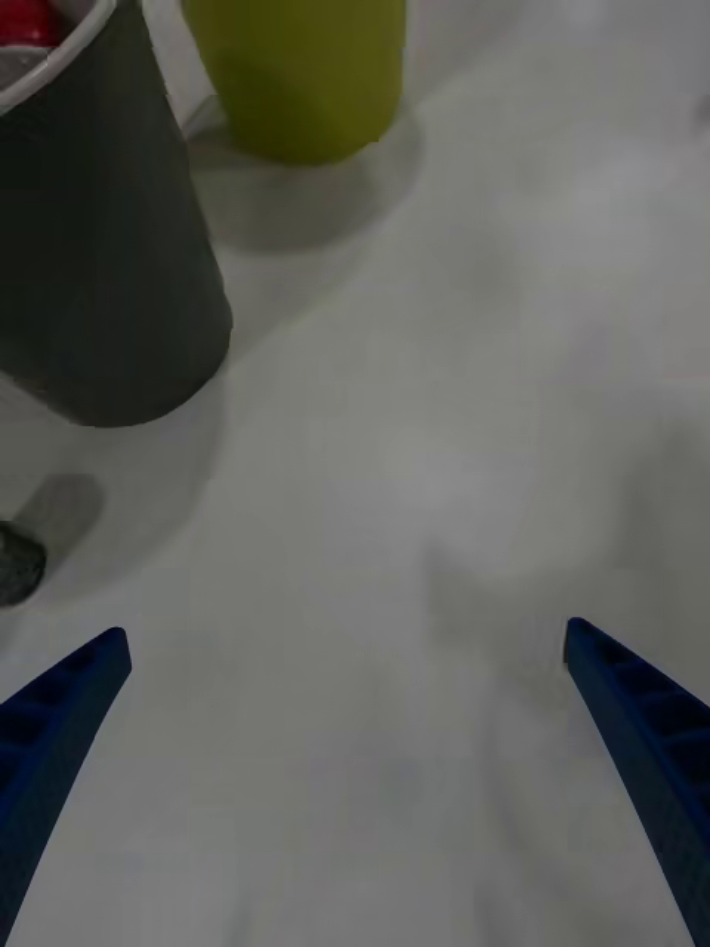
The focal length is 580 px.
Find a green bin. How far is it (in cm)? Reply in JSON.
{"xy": [298, 76], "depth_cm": 41.6}
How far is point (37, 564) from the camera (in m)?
0.363
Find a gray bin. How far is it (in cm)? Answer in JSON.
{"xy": [88, 267], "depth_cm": 27.2}
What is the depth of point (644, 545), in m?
0.344
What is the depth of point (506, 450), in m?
0.375
